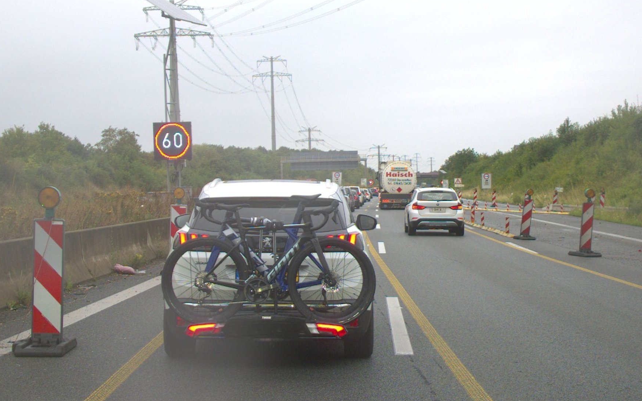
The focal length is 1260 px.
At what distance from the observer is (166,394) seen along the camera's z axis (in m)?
9.21

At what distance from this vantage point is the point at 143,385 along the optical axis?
9.50 meters

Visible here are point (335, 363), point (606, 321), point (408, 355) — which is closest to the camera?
point (335, 363)

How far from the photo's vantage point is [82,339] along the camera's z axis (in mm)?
11422

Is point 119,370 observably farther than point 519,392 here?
Yes

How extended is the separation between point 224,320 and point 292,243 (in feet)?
3.13

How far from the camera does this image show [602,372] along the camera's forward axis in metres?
10.5

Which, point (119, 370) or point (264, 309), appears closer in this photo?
point (264, 309)

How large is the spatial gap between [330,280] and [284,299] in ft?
1.55

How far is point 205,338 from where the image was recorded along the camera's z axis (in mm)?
9526

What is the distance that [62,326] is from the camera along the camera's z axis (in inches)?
446

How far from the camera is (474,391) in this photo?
9.48 metres

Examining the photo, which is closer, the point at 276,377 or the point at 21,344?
the point at 276,377

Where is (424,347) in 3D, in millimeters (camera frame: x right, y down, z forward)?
(975, 1376, 11906)

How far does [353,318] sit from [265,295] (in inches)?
27.7

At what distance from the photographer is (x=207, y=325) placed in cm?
960

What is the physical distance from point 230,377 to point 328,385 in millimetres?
752

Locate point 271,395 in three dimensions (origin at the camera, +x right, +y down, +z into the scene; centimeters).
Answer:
(-37, 145, 943)

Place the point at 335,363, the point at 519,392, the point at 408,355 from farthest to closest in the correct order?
the point at 408,355
the point at 335,363
the point at 519,392

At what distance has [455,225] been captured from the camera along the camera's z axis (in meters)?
39.0

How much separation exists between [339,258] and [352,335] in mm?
926

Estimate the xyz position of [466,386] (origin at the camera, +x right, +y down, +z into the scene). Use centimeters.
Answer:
(111, 141, 967)

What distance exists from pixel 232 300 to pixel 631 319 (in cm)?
624
